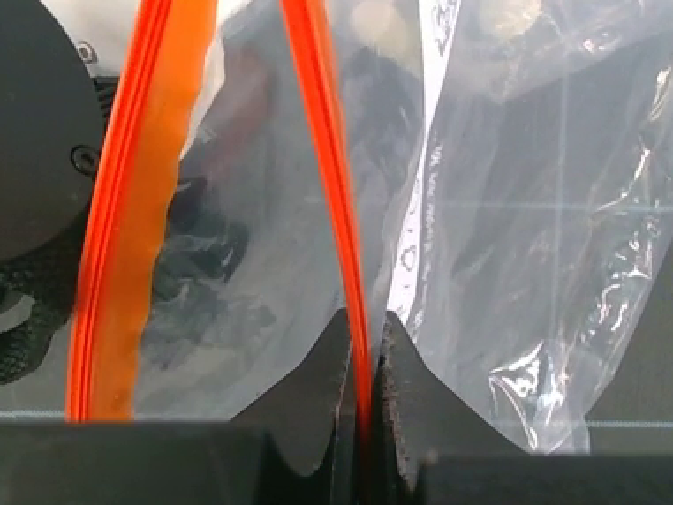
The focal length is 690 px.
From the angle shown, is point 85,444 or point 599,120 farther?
point 599,120

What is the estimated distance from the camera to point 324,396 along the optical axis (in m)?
0.10

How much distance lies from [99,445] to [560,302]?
317mm

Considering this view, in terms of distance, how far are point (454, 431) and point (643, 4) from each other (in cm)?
29.4

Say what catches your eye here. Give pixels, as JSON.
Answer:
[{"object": "zipper", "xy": [306, 85]}]

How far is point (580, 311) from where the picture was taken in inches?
12.99

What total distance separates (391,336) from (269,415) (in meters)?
0.04

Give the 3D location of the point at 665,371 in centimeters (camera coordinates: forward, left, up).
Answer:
(33.5, -16.4, -5.9)

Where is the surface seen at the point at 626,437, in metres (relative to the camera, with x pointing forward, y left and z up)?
(0.340, -0.146, -0.093)

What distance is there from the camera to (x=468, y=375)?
32.9cm

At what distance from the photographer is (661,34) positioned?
313 millimetres

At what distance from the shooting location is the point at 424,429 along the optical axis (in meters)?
0.09

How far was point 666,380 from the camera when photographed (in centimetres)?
33.6

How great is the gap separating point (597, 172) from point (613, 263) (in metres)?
0.04

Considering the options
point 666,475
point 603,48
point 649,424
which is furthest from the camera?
point 649,424

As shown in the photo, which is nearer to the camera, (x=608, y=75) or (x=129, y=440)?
(x=129, y=440)

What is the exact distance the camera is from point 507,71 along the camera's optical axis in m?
0.32

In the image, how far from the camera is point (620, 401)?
0.34m
